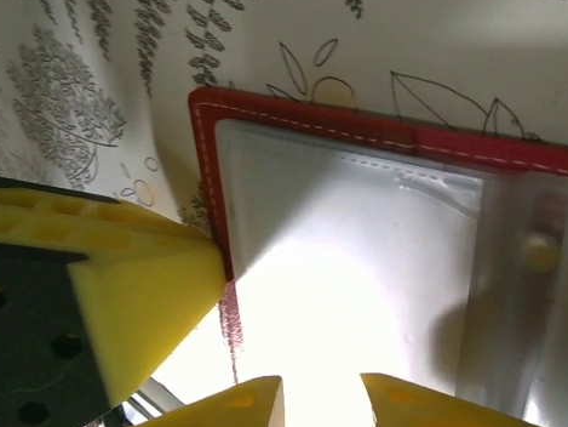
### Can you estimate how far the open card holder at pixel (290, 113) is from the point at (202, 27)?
2.8 centimeters

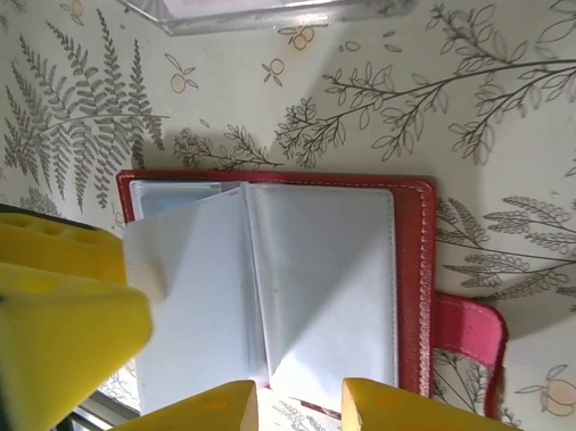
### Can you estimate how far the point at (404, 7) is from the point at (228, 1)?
6.5 centimeters

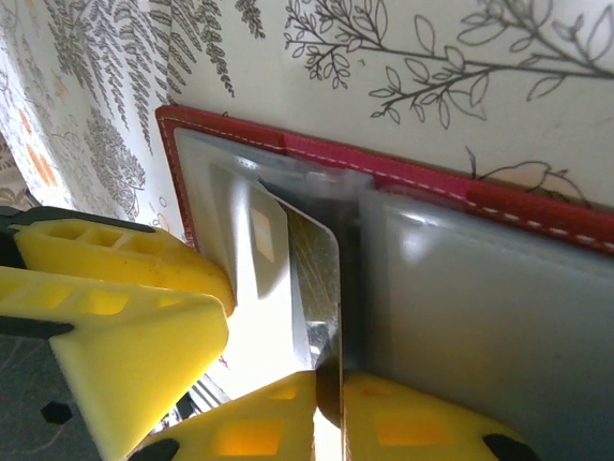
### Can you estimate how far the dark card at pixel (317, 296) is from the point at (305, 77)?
4.5 centimeters

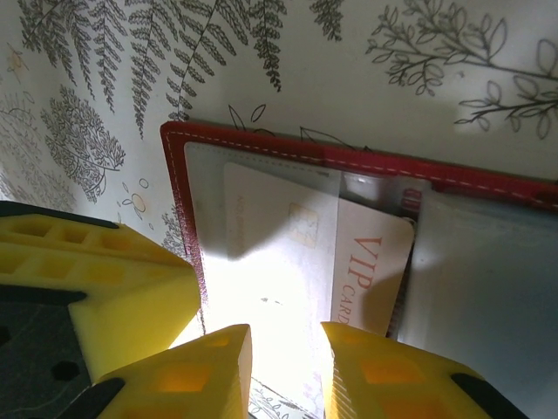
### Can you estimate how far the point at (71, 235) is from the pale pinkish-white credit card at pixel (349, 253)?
8.9 centimeters

